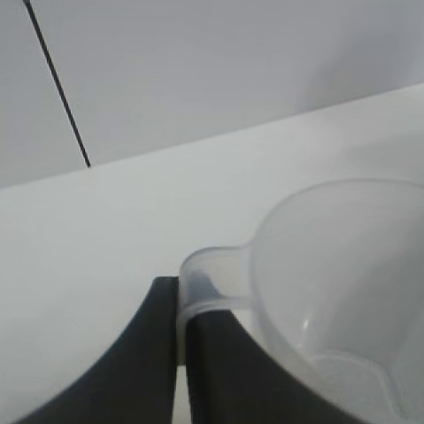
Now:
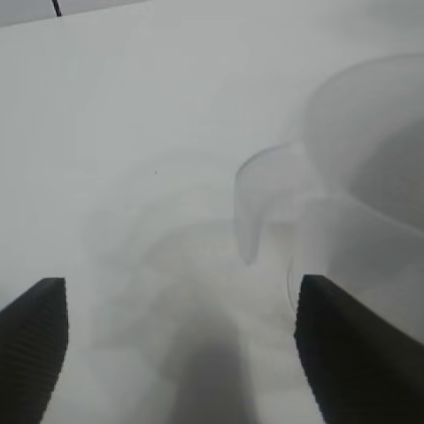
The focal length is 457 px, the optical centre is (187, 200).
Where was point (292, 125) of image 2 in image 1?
[288, 261]
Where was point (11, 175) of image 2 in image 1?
[58, 316]
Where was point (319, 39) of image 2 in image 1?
[309, 177]
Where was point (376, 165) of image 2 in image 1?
[359, 299]
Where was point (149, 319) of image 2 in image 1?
out of view
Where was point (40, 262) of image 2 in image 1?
hidden
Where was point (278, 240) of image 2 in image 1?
hidden
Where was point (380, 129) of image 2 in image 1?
[361, 264]
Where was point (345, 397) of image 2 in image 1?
on the gripper
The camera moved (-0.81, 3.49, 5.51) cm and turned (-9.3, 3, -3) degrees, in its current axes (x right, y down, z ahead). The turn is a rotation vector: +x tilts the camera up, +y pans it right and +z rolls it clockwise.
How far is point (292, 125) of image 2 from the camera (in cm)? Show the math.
Same point in image 1: (288, 261)
Lens distortion: small
With the camera's turn undone = (288, 261) rotated by (9.3, -3, 3) degrees = (261, 191)
Disparity in y = 191 - 125 = 66 px
Pixels from centre = 191 - 200 = -9 px
Depth = (focal length * move down - pixels from centre * move ahead) / disparity = (457 * 3.49 - (-9) * 5.51) / 66 = (1594.93 - (-49.59)) / 66 = 1644.52 / 66 = 24.9 cm
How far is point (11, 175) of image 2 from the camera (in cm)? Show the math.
Same point in image 1: (58, 316)
Lens distortion: small
With the camera's turn undone = (58, 316) rotated by (9.3, -3, 3) degrees = (32, 233)
Disparity in y = 233 - 175 = 58 px
Pixels from centre = 233 - 200 = 33 px
Depth = (focal length * move down - pixels from centre * move ahead) / disparity = (457 * 3.49 - 33 * 5.51) / 58 = (1594.93 - 181.83) / 58 = 1413.1 / 58 = 24.4 cm
